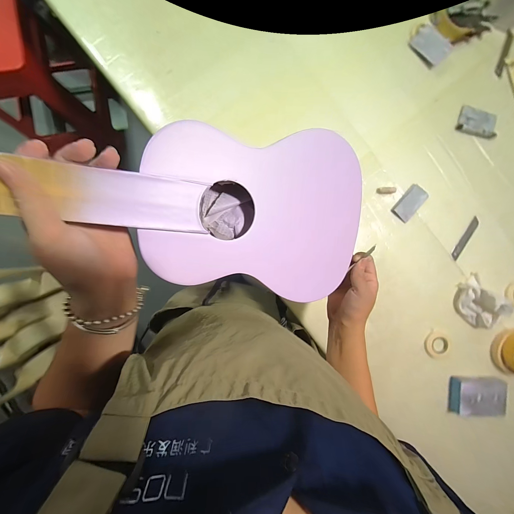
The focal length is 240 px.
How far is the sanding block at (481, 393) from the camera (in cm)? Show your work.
Endpoints: (447, 397), (507, 397)
Physical size ≈ 12.3 cm
Apparent size = 507 - 447 = 60 px
Distance = focal length * physical size / apparent size = 240 * 12.3 / 60 = 49.2 cm
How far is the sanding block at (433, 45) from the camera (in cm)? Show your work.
Endpoints: (416, 29), (445, 59)
Physical size ≈ 8.6 cm
Apparent size = sqrt((445 - 416)^2 + (59 - 29)^2) = 42 px
Distance = focal length * physical size / apparent size = 240 * 8.6 / 42 = 49.1 cm
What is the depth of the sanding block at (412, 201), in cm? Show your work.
Endpoints: (422, 188), (397, 217)
Physical size ≈ 8.1 cm
Apparent size = sqrt((422 - 397)^2 + (217 - 188)^2) = 38 px
Distance = focal length * physical size / apparent size = 240 * 8.1 / 38 = 51.2 cm
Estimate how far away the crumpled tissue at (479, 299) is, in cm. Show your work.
Endpoints: (457, 286), (499, 320)
Physical size ≈ 10.9 cm
Apparent size = sqrt((499 - 457)^2 + (320 - 286)^2) = 54 px
Distance = focal length * physical size / apparent size = 240 * 10.9 / 54 = 48.4 cm
